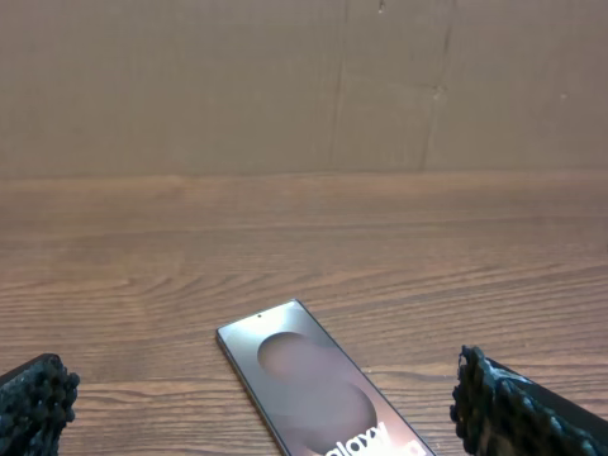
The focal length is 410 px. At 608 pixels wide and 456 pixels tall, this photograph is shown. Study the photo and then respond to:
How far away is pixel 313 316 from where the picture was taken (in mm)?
341

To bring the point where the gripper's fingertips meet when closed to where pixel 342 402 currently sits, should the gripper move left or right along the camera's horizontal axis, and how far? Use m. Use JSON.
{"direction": "right", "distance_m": 0.035}

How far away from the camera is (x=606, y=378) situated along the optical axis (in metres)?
0.323

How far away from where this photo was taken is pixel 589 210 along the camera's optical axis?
56.7 cm

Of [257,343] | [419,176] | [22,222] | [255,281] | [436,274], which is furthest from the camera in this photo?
[419,176]

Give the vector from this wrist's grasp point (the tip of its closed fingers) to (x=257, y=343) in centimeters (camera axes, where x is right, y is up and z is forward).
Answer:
(-2.6, -5.5, 21.8)

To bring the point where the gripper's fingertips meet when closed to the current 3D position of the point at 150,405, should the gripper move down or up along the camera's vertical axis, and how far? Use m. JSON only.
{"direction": "down", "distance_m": 0.087}

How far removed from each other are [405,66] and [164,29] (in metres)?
0.329

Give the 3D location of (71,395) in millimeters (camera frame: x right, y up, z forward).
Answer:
(-56, -41, 95)

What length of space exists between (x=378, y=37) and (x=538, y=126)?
296mm

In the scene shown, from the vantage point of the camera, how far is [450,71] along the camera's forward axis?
59.9 cm

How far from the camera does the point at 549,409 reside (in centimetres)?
7.1

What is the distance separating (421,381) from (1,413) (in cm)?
28.6

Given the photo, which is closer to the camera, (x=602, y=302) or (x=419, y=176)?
(x=602, y=302)

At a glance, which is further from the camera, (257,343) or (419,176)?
(419,176)

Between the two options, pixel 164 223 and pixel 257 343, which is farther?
pixel 164 223

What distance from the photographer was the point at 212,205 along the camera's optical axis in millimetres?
523

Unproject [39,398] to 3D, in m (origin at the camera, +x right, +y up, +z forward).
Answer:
(-0.054, -0.035, 0.080)

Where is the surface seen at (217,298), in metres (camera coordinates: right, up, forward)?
(-0.079, -0.064, 0.369)

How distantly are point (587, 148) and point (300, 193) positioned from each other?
1.563ft

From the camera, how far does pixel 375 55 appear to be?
57.1 cm

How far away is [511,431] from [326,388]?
0.714ft

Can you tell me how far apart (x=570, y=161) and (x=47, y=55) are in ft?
2.598

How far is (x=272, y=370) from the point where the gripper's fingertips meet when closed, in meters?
0.210

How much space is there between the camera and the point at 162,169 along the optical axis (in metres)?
0.595

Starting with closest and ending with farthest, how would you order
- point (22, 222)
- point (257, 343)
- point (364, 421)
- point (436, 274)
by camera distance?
point (364, 421), point (257, 343), point (436, 274), point (22, 222)

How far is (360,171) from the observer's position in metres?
0.643
